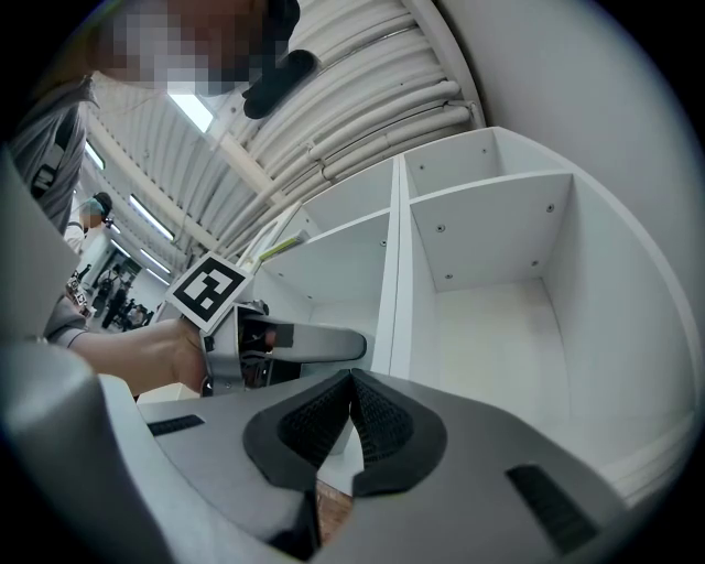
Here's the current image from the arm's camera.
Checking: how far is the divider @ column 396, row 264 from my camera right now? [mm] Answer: About 171 millimetres.
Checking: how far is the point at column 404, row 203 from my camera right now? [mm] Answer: About 230 millimetres.
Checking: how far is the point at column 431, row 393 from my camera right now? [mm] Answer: About 71 millimetres.
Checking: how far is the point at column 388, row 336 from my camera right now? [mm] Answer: About 131 millimetres.
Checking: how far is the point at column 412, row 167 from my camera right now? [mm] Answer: About 404 millimetres.
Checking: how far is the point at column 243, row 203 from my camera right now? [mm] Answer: About 1792 millimetres.
